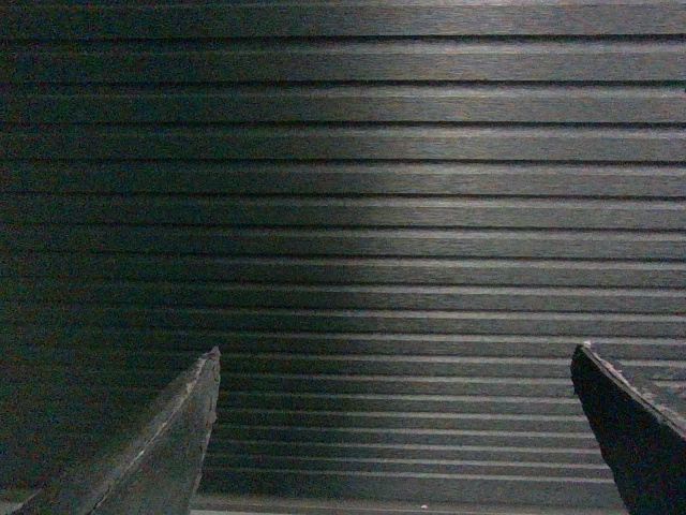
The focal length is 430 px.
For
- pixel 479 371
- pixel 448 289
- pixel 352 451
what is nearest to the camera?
pixel 448 289

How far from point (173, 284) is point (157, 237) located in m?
0.04

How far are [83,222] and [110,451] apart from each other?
26.6 centimetres

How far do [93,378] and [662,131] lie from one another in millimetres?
442

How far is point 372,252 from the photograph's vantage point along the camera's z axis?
29.5cm

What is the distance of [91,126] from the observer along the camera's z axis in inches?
10.10

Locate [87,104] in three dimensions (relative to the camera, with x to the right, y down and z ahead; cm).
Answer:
(-15.4, -9.6, 25.1)

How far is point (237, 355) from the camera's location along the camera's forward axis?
1.115ft

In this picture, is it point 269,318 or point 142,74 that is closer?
point 142,74

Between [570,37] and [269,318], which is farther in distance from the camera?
[269,318]

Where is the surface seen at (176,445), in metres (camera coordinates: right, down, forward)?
(-0.032, 0.032, 0.079)

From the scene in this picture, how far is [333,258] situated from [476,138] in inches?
4.67

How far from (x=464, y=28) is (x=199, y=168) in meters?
0.17

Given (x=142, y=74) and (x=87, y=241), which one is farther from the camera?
(x=87, y=241)

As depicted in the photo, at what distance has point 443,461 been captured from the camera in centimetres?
40.9

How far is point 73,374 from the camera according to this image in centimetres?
35.9

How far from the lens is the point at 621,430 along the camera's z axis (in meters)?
0.08

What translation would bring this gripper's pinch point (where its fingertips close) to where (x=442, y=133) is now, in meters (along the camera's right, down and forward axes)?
(0.043, -0.102, 0.151)

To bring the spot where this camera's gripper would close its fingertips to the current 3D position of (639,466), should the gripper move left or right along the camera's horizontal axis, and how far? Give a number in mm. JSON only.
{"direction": "right", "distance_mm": 41}

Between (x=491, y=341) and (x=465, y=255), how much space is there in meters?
0.08

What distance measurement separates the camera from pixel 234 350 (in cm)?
33.6

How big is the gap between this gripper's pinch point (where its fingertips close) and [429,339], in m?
0.24

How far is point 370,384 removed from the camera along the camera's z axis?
0.36 meters

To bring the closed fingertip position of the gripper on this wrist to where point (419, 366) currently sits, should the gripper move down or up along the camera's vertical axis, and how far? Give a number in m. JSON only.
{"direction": "down", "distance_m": 0.054}

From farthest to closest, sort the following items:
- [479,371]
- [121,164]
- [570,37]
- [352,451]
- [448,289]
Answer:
[352,451], [479,371], [448,289], [121,164], [570,37]

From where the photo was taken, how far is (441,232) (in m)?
0.29

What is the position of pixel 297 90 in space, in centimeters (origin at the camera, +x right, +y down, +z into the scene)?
(-3.1, -10.0, 24.2)
